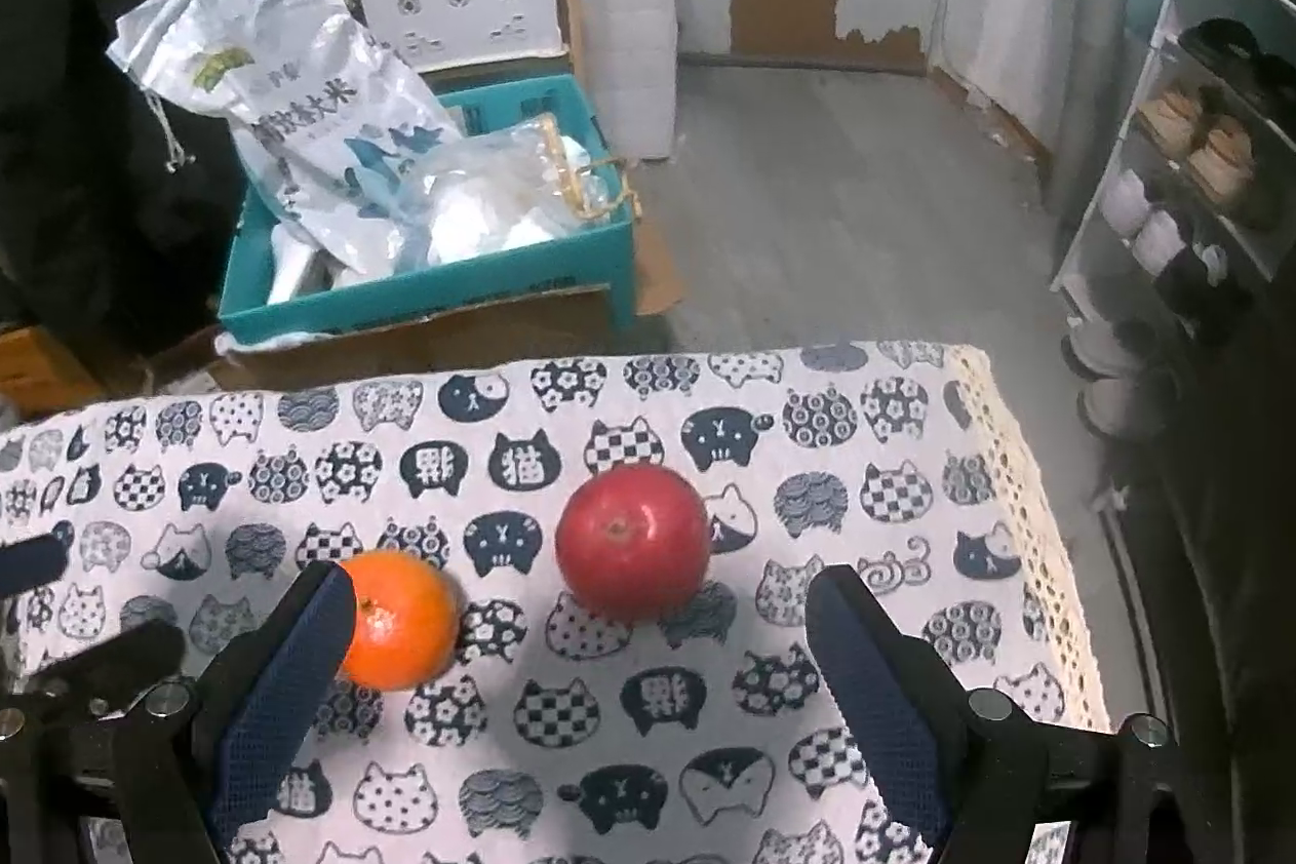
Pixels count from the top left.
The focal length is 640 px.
Taking horizontal pixel position as a number rising toward the right, does the apple @ (631, 542) score lower than the orange @ (400, 619)? Answer in JSON. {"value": "no"}
If I tell you to grab whichever is farther left in the image, which do you take, the orange @ (400, 619) or the apple @ (631, 542)? Answer in JSON. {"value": "the orange"}
